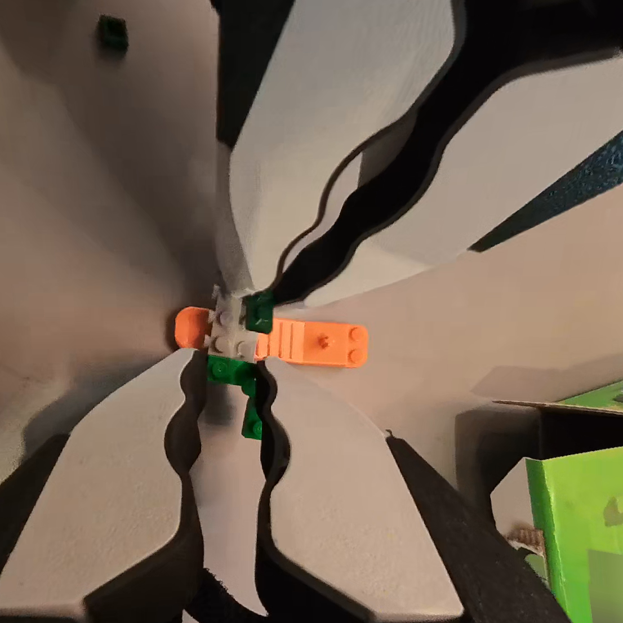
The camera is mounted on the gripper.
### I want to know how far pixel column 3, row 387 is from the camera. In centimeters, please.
It's about 11.6 centimeters away.

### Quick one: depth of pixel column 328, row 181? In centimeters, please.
It's roughly 10.1 centimeters from the lens.

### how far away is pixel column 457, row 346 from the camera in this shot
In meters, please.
It's about 0.217 meters away.

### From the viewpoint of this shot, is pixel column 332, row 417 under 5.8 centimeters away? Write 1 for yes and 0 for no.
0

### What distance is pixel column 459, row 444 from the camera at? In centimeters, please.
It's 21.1 centimeters away.

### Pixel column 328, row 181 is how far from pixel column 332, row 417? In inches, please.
Somewhere around 1.9 inches.

